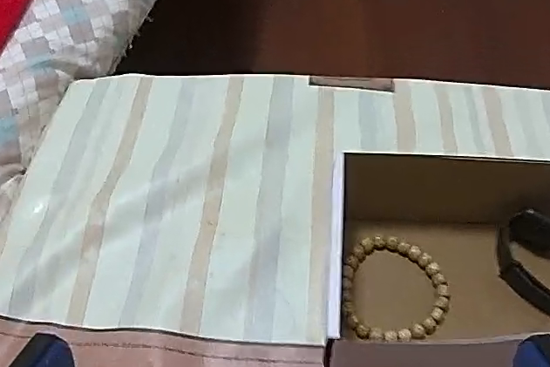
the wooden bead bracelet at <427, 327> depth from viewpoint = 31 cm
